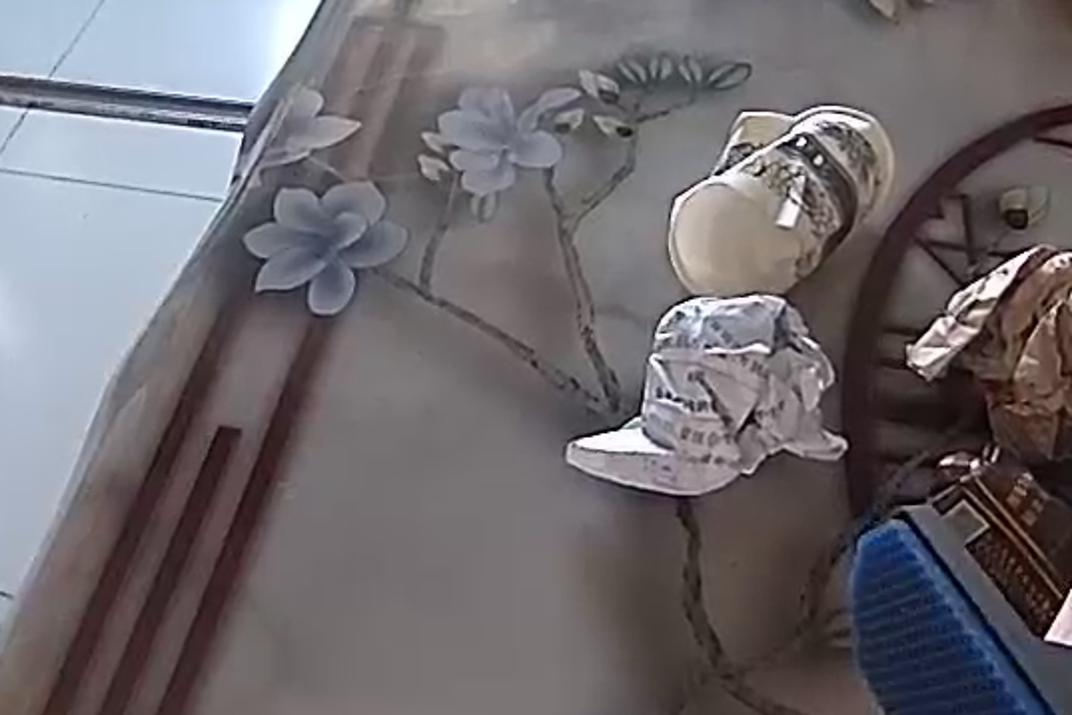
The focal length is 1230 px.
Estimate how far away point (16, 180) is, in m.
1.611
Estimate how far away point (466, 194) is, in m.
0.479
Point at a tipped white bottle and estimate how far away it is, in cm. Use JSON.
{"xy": [777, 194], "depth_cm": 40.9}
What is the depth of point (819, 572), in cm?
34.8
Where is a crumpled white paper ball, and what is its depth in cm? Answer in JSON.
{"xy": [707, 394], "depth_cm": 34.2}
